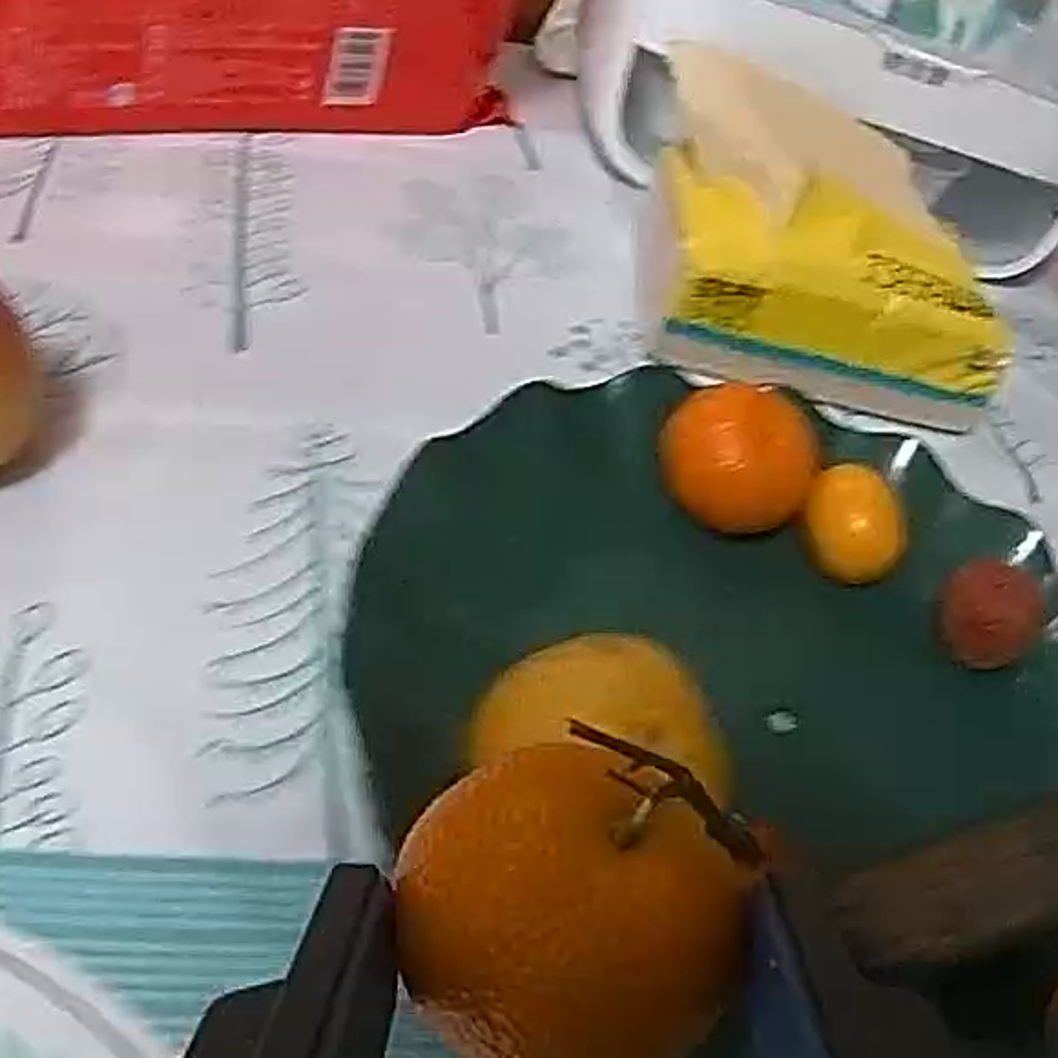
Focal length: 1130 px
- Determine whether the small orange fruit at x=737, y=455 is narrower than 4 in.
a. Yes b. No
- a
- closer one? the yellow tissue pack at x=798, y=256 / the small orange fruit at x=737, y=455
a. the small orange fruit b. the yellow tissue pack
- a
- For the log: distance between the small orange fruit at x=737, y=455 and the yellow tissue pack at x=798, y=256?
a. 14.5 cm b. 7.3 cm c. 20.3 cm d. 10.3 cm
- d
